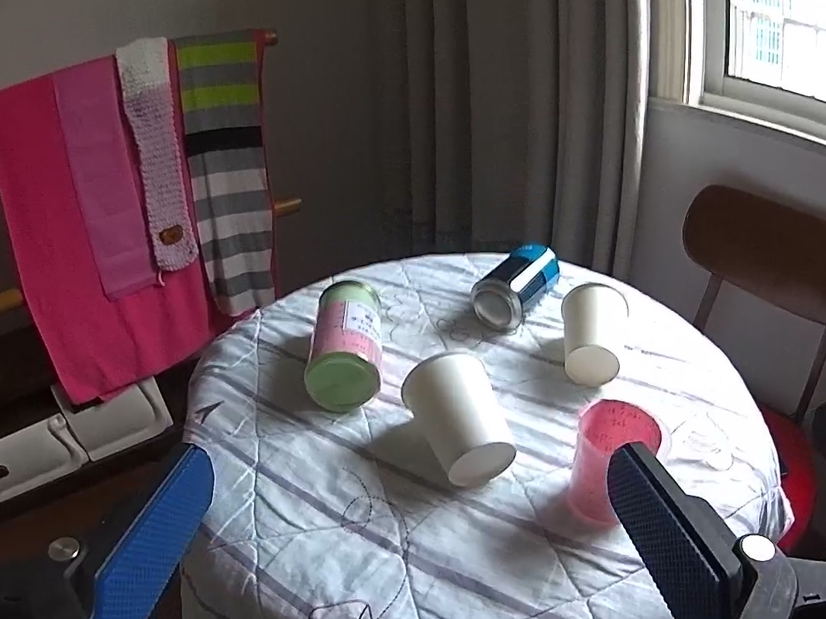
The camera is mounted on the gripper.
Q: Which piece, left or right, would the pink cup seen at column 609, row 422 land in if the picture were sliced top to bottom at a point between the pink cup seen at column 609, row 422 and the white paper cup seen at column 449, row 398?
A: Right
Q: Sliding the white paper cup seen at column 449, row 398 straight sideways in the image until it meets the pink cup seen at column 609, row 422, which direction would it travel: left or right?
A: Right
